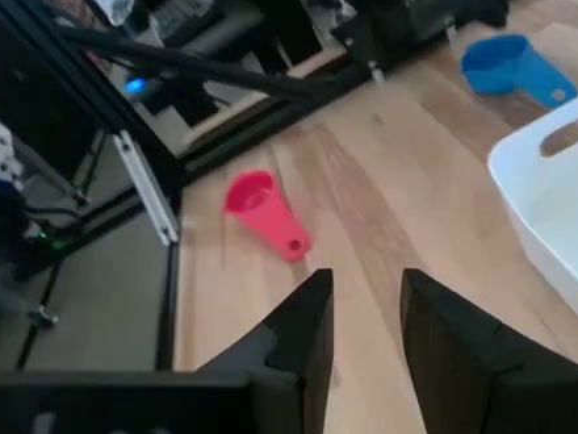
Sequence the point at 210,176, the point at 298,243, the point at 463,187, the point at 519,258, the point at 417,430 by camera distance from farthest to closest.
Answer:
the point at 210,176 > the point at 298,243 > the point at 463,187 > the point at 519,258 > the point at 417,430

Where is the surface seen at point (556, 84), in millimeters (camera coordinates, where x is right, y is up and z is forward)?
(229, 113, 341)

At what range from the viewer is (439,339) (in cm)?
7.5

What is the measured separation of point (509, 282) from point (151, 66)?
0.447 meters

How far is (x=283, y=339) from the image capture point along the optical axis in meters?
0.068

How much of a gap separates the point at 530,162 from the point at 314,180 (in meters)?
0.244

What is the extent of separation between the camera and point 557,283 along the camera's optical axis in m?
0.237

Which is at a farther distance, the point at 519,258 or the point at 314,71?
the point at 314,71

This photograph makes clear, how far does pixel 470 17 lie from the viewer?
1.298 feet

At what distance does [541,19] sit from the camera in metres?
0.462

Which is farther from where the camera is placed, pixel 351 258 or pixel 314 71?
pixel 314 71

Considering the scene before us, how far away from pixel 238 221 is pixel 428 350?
0.416 m

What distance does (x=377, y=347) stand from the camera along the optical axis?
293 millimetres

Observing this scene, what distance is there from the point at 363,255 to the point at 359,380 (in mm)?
108

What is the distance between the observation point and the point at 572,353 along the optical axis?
22.5 centimetres

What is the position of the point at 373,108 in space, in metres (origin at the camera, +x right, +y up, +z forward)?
(0.104, 0.132, 0.507)

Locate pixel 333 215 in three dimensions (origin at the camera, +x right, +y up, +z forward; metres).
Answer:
(0.044, 0.002, 0.412)

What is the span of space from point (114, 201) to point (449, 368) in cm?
58.4

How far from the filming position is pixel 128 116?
0.543 metres

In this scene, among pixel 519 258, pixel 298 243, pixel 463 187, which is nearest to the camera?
pixel 519 258

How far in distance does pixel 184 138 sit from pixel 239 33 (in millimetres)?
327

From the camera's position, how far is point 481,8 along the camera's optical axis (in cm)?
38.0

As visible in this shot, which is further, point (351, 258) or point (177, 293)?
point (177, 293)
